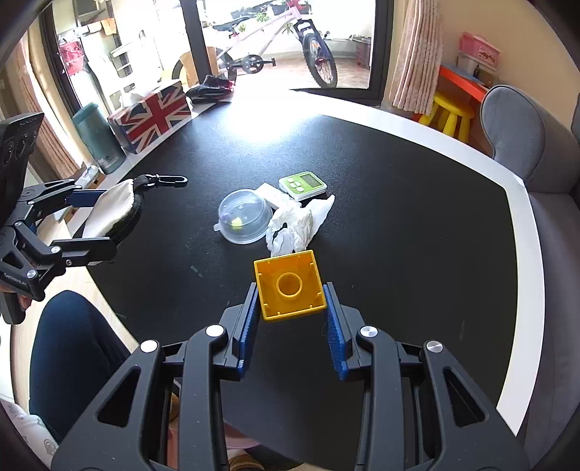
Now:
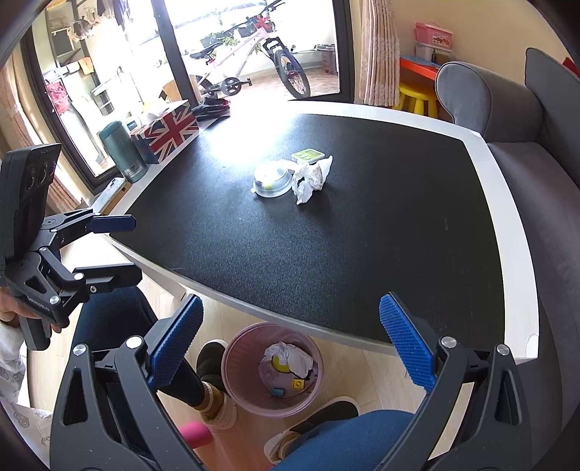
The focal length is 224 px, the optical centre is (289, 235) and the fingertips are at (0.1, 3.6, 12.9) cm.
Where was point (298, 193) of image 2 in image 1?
[273, 248]
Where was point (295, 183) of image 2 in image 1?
[272, 233]
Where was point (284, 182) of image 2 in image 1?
[259, 224]
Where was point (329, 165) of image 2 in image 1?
[328, 208]
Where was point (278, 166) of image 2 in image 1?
[258, 194]
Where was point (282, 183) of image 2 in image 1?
[256, 226]
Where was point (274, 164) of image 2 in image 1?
[253, 192]
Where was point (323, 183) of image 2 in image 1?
[312, 237]
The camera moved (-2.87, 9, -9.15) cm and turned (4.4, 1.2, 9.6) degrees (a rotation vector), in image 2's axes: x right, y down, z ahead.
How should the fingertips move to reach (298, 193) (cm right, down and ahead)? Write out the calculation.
In image 1: (273, 248)
Lens distortion: small
With the camera's turn undone = (273, 248) rotated by (-4.4, -1.2, -9.6) degrees = (272, 268)
Shift in y = 268 - 193 = 75 px
Pixels from centre = 268 - 235 = 33 px
Depth = (focal length * move down - pixels from centre * move ahead) / shift = (224 * 9 - 33 * (-9.15)) / 75 = (2016 - (-301.95)) / 75 = 2317.95 / 75 = 30.9 cm
Right of the camera = (x - centre x) * depth / focal length = (298 - 289) * 30.9 / 224 = 1.2 cm
Down from the camera = (y - centre y) * depth / focal length = (193 - 235) * 30.9 / 224 = -5.8 cm
From the fingertips = (right, down, depth) - fingertips = (1.2, -5.8, 30.9) - (0.1, 3.6, 12.9) = (1.1, -9.4, 18.0) cm
Is that point where the fingertips would close? no
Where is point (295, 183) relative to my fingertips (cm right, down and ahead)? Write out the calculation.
In image 1: (272, 233)
Lens distortion: small
With the camera's turn undone = (272, 233) rotated by (-4.4, -1.2, -9.6) degrees = (269, 253)
Shift in y = 253 - 183 = 70 px
Pixels from centre = 253 - 235 = 18 px
Depth = (focal length * move down - pixels from centre * move ahead) / shift = (224 * 9 - 18 * (-9.15)) / 70 = (2016 - (-164.7)) / 70 = 2180.7 / 70 = 31.2 cm
Right of the camera ≈ 0.9 cm
Down from the camera ≈ -7.4 cm
From the fingertips = (right, down, depth) - fingertips = (0.9, -7.4, 31.2) - (0.1, 3.6, 12.9) = (0.8, -11.0, 18.3) cm
Is that point where the fingertips would close? no
